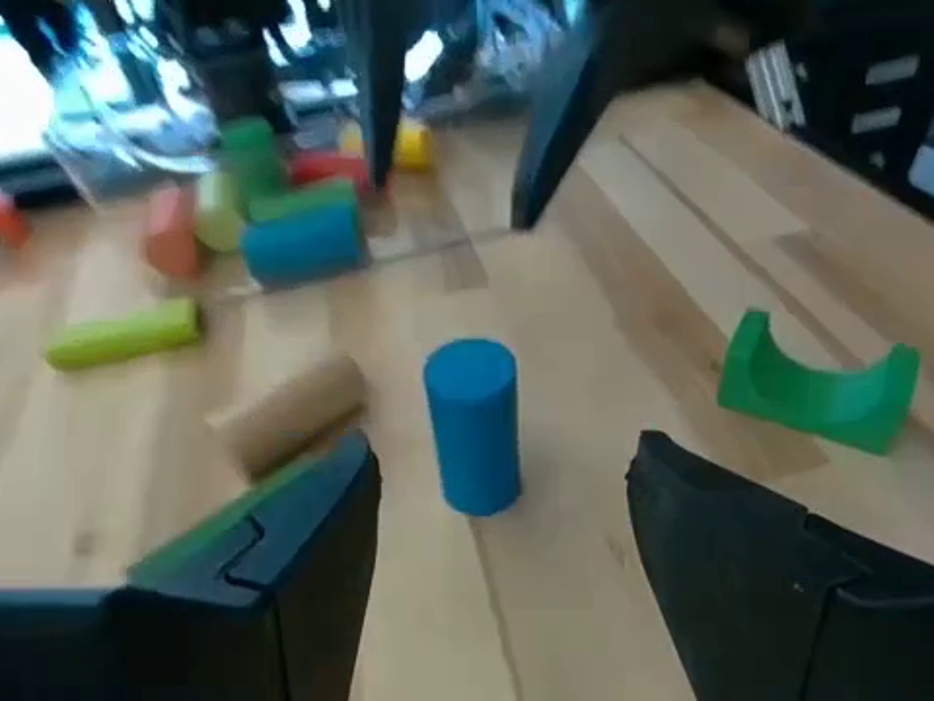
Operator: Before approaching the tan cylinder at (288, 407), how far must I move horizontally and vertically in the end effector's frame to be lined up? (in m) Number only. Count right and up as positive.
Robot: [-0.072, -0.049]
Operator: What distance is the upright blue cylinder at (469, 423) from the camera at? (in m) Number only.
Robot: 0.196
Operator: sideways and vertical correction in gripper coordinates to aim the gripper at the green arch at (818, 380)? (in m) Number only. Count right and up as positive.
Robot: [+0.134, -0.036]
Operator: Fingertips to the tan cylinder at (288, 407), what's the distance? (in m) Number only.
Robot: 0.157
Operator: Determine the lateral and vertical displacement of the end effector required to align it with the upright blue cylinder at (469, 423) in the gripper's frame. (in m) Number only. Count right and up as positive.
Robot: [-0.002, -0.031]
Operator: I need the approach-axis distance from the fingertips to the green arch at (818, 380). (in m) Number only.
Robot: 0.128
